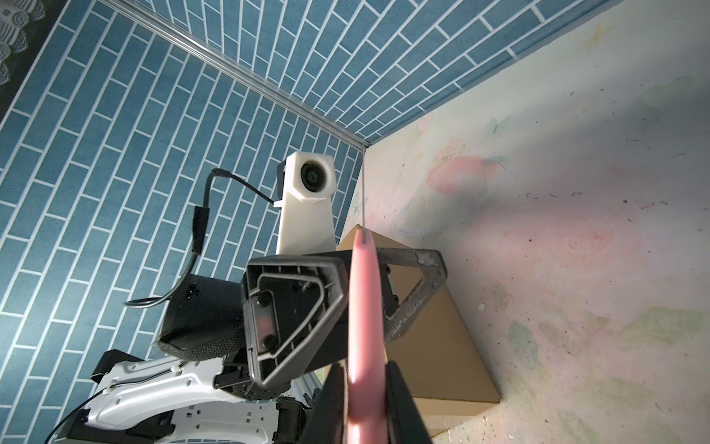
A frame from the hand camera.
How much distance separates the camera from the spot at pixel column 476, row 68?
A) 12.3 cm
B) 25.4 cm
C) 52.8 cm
C
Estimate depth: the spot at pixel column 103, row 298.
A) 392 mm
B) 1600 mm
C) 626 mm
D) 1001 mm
C
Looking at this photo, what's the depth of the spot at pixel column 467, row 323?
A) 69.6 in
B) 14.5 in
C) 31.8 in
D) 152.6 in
B
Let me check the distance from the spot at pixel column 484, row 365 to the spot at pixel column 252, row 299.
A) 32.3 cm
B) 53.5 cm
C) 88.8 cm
A
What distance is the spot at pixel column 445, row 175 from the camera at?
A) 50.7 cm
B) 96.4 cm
A
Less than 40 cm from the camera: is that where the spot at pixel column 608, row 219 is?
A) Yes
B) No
A
